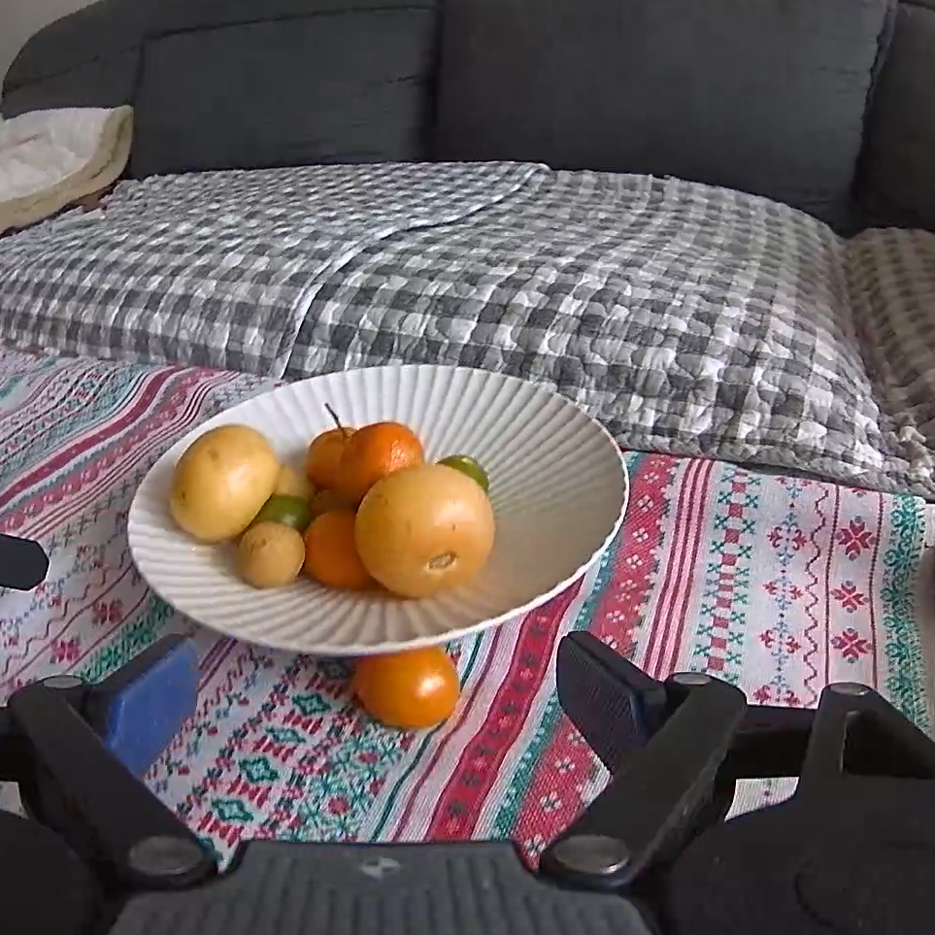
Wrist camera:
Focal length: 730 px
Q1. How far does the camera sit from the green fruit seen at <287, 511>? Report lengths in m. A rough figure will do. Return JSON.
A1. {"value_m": 0.29}

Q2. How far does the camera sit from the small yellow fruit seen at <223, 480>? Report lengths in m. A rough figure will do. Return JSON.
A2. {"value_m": 0.28}

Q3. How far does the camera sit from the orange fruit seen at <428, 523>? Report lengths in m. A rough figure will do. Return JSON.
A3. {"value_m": 0.25}

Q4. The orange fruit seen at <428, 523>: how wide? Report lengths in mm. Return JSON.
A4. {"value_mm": 50}

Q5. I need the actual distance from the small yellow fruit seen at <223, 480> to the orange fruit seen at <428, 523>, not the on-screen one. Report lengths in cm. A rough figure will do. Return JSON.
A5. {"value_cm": 9}

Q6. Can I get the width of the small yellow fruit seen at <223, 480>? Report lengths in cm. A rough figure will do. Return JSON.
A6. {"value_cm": 4}

